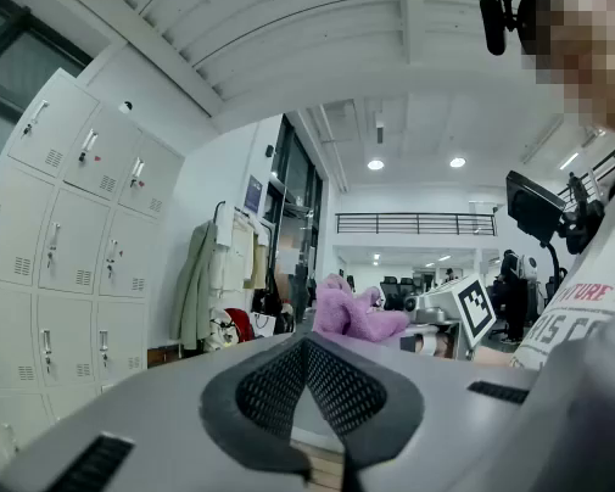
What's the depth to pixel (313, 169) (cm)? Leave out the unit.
532.7
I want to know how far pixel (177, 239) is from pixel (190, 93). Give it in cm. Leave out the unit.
142.6
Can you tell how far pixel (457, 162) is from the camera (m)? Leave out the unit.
4.256
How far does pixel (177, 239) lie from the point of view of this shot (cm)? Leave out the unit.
141.2
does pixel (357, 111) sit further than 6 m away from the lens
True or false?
False.
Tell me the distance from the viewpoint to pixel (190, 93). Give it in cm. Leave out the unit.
127.1
